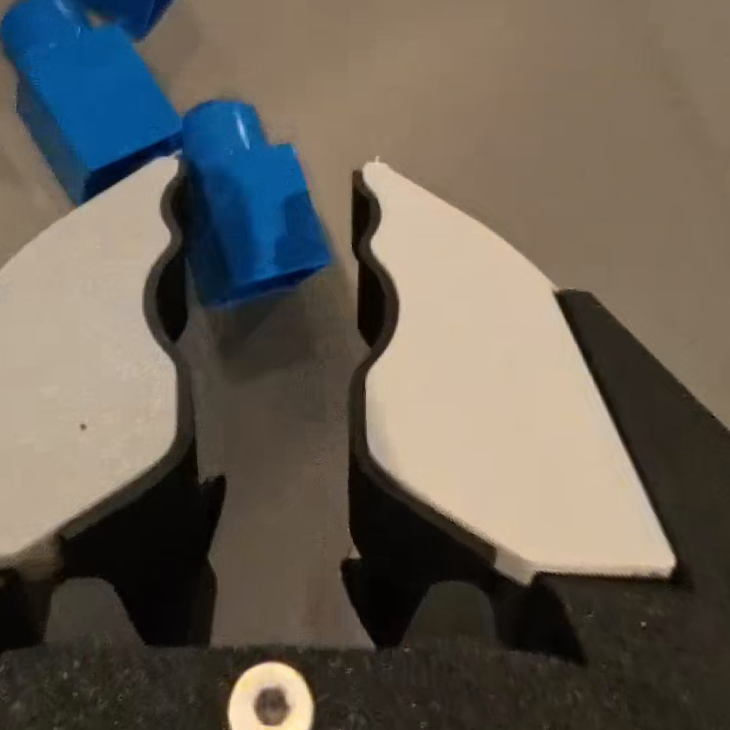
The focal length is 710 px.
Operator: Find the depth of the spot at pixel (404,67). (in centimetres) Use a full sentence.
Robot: The spot at pixel (404,67) lies at roughly 26.1cm from the camera.
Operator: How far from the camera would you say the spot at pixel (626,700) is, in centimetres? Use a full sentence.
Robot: Relative to the camera, the spot at pixel (626,700) sits at a depth of 5.7cm.
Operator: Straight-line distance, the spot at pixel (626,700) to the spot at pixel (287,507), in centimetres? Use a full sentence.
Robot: The estimated distance from the spot at pixel (287,507) to the spot at pixel (626,700) is 16.5cm.
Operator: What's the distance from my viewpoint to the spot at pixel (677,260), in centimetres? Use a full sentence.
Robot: In this image, the depth of the spot at pixel (677,260) is roughly 30.8cm.
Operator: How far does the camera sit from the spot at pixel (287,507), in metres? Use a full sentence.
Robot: The distance from the camera to the spot at pixel (287,507) is 0.216m.
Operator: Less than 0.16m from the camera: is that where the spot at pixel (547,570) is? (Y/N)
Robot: Y
